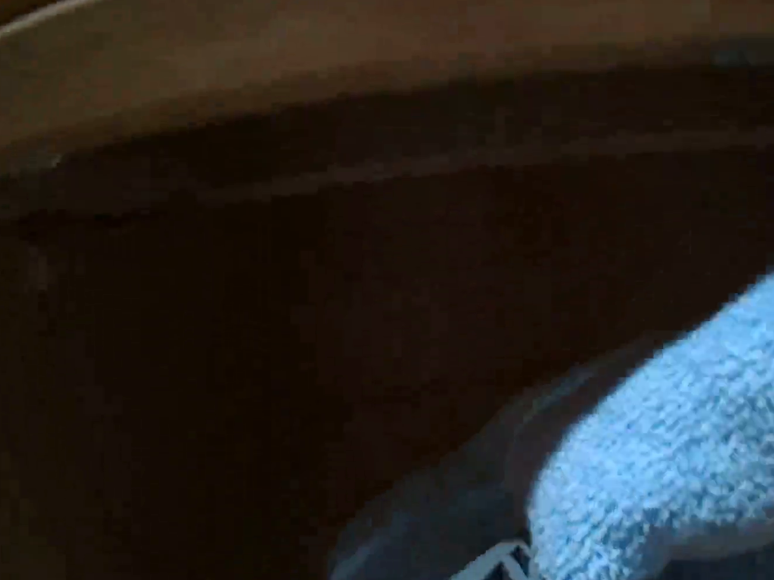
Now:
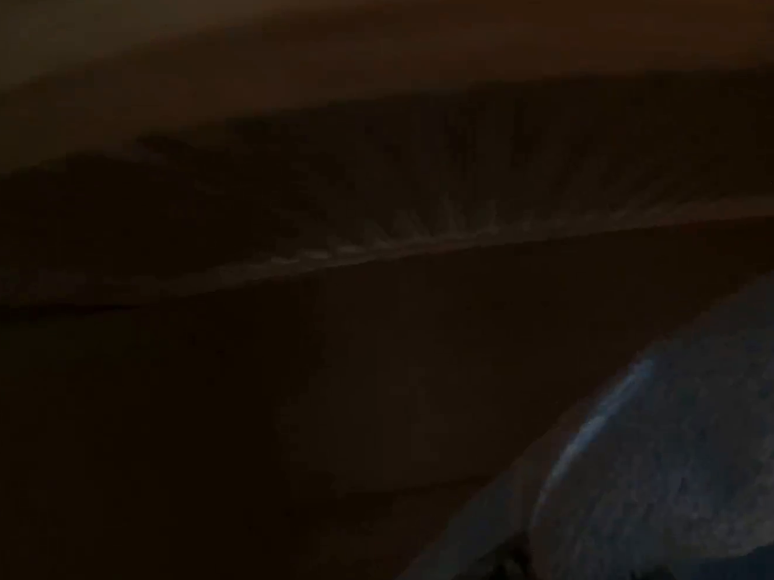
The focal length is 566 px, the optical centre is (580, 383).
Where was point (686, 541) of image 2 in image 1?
moved
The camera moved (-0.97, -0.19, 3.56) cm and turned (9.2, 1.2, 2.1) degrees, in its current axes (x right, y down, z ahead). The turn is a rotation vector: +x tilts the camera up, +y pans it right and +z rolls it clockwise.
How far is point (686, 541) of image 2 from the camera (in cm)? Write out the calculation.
Match in image 1: it moved, so can't triangulate
Estimated depth: about 9.5 cm
